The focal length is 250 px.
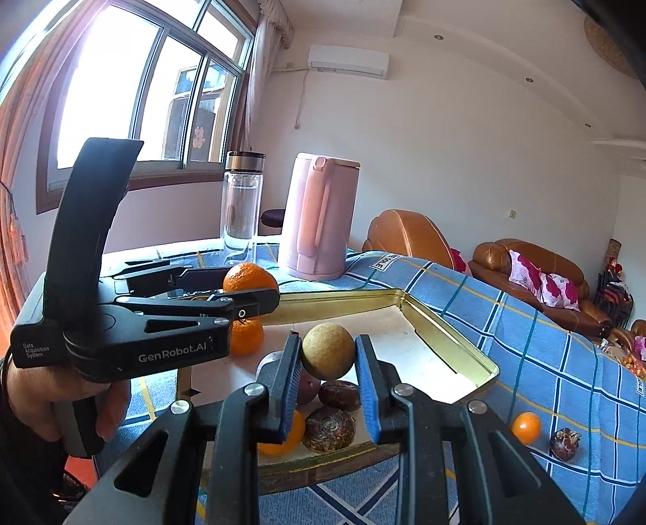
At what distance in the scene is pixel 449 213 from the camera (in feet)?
7.558

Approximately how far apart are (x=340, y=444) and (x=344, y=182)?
1.250 feet

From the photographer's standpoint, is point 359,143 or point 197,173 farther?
point 359,143

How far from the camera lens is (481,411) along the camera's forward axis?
0.060m

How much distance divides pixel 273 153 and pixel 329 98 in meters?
0.817

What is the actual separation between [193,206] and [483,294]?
5.755 feet

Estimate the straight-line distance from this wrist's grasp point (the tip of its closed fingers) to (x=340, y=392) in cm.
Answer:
7.7

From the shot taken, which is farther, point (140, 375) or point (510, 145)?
point (510, 145)

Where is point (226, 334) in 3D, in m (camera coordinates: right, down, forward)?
(-0.046, 0.026, 0.108)

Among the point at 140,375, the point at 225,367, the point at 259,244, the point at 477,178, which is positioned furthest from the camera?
the point at 477,178

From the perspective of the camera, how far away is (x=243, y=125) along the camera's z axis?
186.6 cm

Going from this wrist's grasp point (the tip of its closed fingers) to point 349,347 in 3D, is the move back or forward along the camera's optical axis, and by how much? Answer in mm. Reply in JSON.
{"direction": "back", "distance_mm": 20}

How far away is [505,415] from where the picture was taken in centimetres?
19.0

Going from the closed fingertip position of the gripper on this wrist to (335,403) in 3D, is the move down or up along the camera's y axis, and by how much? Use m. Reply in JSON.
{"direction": "down", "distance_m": 0.062}

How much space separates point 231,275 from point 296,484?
157 mm

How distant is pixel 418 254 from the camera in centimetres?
120.1

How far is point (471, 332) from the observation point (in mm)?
319

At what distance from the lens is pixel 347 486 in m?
0.131

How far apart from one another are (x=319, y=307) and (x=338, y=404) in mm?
149

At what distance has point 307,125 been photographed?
2157 millimetres

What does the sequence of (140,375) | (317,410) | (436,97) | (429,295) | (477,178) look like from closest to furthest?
(140,375)
(317,410)
(429,295)
(436,97)
(477,178)

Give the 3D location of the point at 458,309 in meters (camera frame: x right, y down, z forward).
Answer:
(0.215, 0.050, 0.361)

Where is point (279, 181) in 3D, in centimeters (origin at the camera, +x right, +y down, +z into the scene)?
(-48.0, -99.8, 241.5)

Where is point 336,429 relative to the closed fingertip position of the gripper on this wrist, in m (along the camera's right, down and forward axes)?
(0.006, 0.069, 0.021)

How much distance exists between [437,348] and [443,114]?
8.587 feet

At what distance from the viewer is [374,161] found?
2.228m

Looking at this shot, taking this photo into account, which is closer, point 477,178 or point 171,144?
point 171,144
